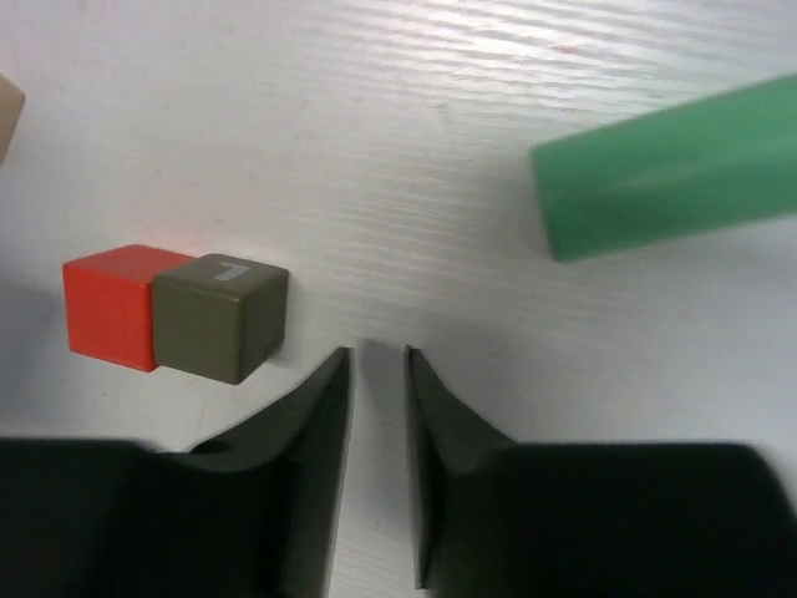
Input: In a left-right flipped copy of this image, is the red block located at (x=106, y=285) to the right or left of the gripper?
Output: right
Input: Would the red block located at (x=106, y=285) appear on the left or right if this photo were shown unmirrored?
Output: left
